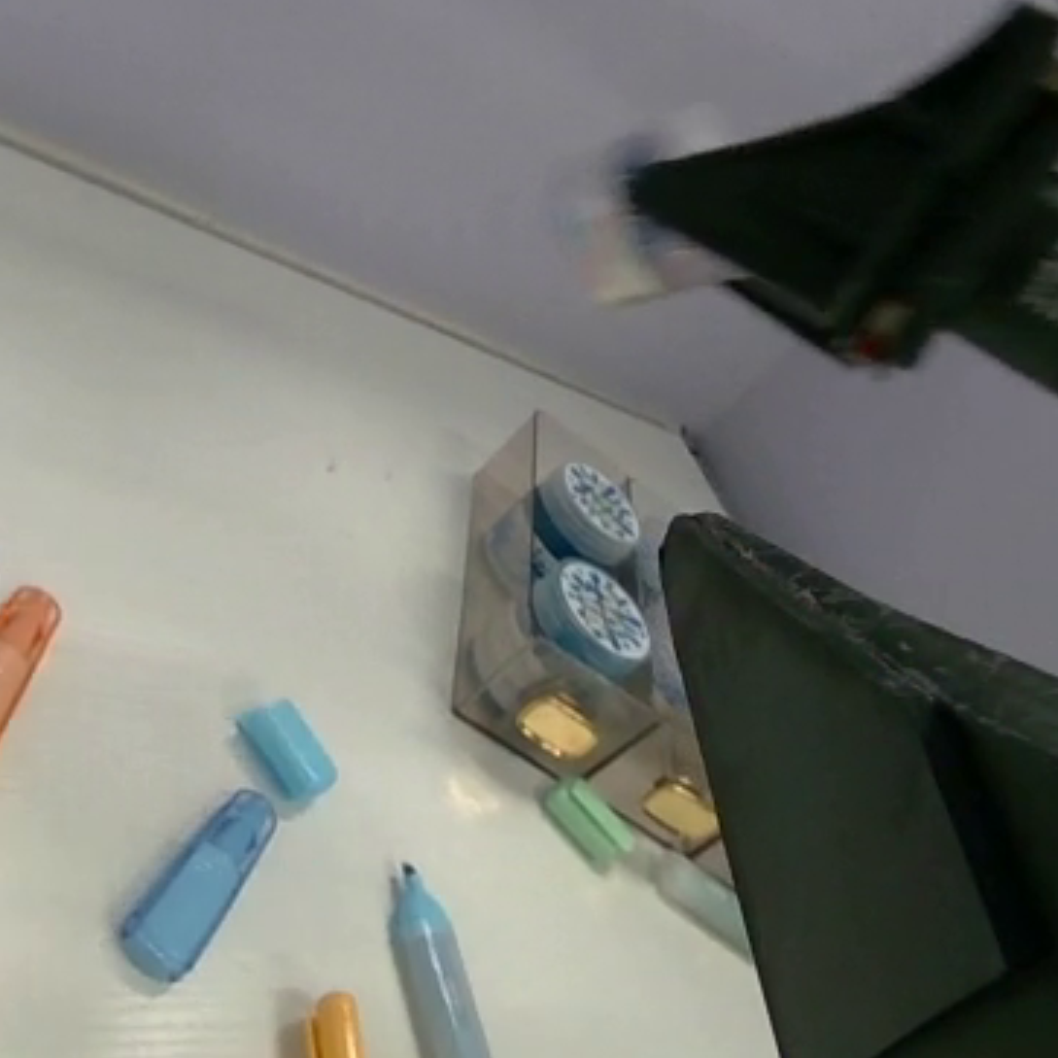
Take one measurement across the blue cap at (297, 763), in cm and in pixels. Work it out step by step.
Real size ~ 4.1 cm
Opposite edges: (260, 706), (317, 794)
Size in the image = sqrt((317 - 260)**2 + (794 - 706)**2) = 105 px
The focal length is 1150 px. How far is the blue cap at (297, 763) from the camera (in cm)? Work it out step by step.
Depth = focal length * real size / size in the image = 1150 * 4.1 / 105 = 44.9 cm
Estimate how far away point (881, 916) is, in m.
0.09
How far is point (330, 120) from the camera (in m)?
0.76
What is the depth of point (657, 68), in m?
0.79
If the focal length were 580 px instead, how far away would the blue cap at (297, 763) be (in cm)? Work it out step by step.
Depth = focal length * real size / size in the image = 580 * 4.1 / 105 = 22.6 cm
